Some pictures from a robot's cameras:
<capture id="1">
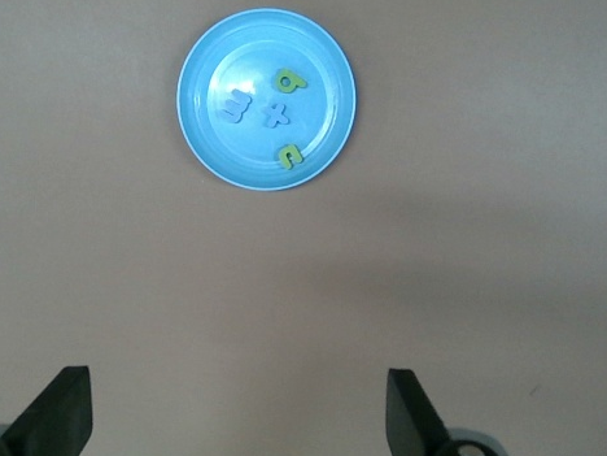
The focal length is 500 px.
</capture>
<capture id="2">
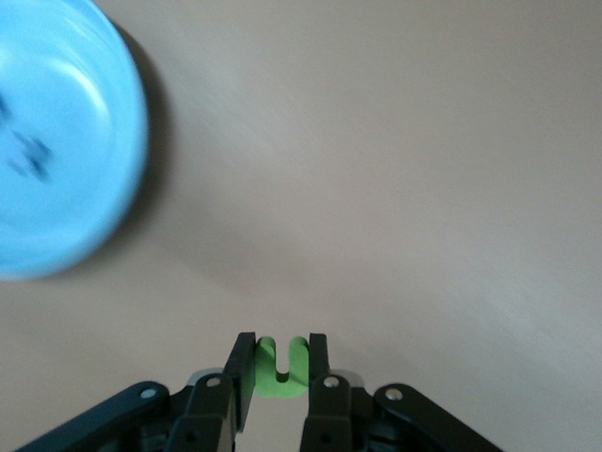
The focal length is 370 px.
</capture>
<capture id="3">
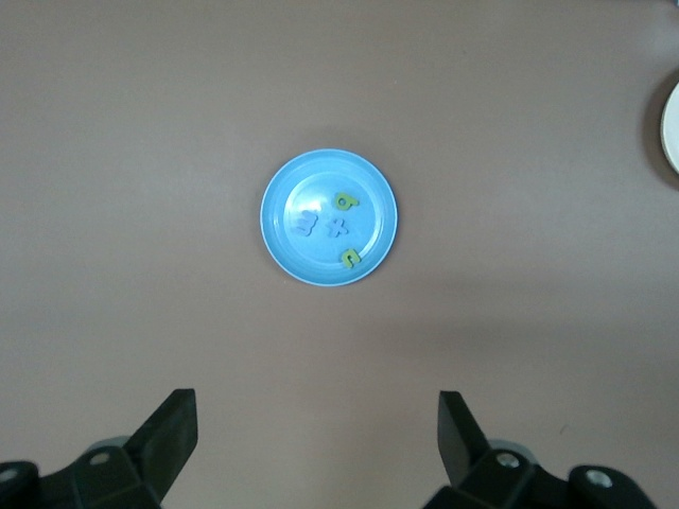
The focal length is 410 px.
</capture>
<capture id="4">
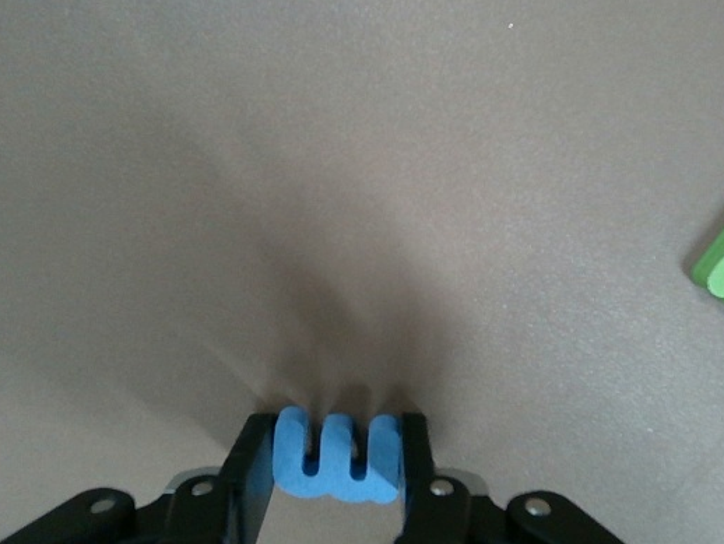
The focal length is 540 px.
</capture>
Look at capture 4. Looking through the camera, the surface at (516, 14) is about 5.0 inches away.
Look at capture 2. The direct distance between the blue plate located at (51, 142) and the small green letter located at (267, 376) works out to 8.6 inches.
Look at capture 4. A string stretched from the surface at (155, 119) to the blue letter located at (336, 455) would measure 3.9 inches.
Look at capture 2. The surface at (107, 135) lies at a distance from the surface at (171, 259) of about 3.6 inches.
